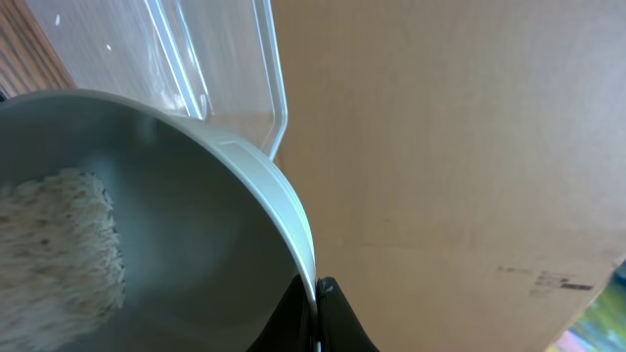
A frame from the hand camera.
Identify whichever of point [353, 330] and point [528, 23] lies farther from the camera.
point [528, 23]

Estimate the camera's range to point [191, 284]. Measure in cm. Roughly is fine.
13

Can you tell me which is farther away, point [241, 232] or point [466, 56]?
point [466, 56]

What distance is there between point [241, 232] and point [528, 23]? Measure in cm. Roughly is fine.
54

